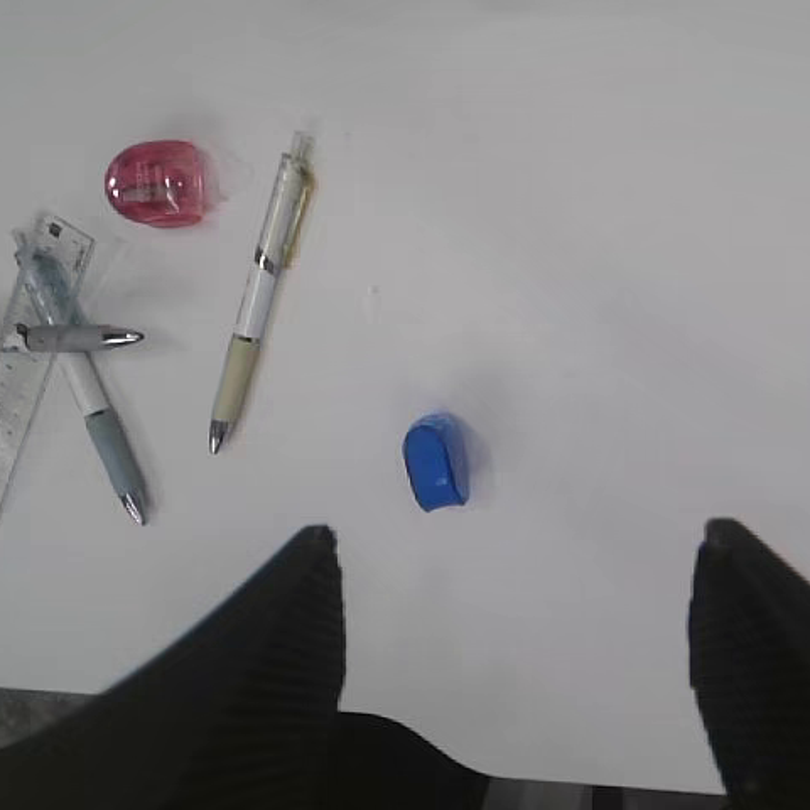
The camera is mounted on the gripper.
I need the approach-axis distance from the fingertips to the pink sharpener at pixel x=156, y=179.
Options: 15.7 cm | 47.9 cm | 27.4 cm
27.4 cm
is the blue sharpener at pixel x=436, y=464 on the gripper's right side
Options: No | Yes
No
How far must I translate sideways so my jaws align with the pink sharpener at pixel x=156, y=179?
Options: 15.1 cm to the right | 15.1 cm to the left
15.1 cm to the left
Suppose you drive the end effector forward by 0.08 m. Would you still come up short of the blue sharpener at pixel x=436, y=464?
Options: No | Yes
Yes
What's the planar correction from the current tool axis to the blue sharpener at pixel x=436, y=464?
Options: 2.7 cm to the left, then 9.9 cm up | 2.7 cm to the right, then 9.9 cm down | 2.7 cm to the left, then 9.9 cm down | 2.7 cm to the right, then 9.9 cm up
2.7 cm to the left, then 9.9 cm down
